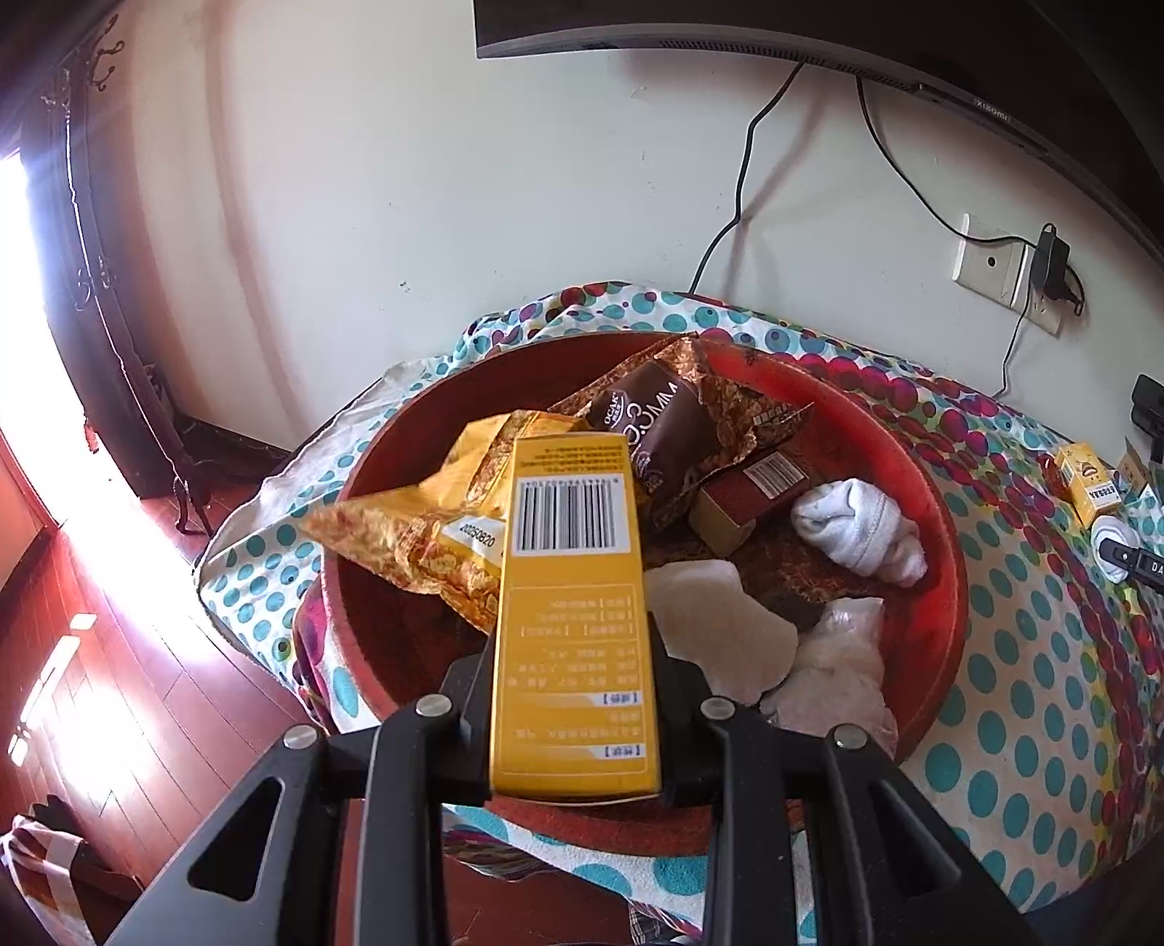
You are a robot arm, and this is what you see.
<question>If you cut the photo in half but wanted to keep the part of the round red tray at (938, 509), which half would you throw away, left or right? Format: JSON</question>
<answer>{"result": "left"}</answer>
<question>If this image were split down the middle into two tiles, which tile would lack the rolled white sock at (859, 527), left or right? Format: JSON</question>
<answer>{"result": "left"}</answer>
